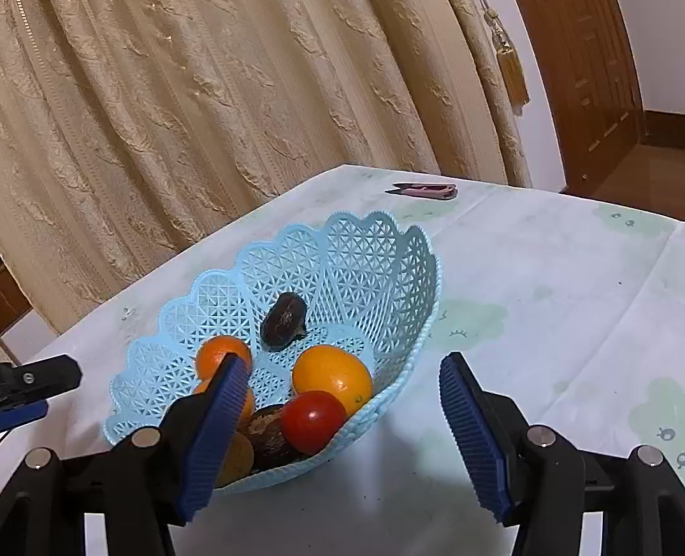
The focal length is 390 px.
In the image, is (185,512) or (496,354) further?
(496,354)

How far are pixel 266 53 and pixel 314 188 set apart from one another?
15.61 inches

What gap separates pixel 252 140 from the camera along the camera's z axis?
67.1cm

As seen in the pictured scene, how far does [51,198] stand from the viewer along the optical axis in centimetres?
56.6

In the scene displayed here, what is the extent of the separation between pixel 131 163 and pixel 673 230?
81.5 centimetres

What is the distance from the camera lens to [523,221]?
277mm

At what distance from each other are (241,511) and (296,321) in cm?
12.7

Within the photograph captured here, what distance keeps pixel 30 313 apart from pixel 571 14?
2.109m

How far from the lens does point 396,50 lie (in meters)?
0.797

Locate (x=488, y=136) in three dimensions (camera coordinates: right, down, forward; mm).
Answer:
(365, -350, 885)

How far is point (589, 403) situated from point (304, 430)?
125 mm

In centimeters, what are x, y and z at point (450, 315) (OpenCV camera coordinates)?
(6.5, 2.3, 23.1)

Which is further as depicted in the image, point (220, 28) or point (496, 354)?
point (220, 28)

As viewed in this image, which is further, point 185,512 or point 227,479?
point 227,479

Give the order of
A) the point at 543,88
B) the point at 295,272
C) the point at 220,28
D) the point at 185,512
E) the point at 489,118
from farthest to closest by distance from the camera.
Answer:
1. the point at 543,88
2. the point at 489,118
3. the point at 220,28
4. the point at 295,272
5. the point at 185,512

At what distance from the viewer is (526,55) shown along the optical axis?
109.3cm

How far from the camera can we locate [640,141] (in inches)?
65.88

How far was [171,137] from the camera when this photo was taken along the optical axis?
0.688m

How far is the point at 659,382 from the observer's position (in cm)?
12.8

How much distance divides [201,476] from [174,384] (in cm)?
19.4

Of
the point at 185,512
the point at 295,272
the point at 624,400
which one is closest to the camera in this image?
the point at 185,512

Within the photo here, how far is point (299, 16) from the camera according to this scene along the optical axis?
2.128ft

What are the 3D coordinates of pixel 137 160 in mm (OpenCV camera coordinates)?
(-347, -196, 578)
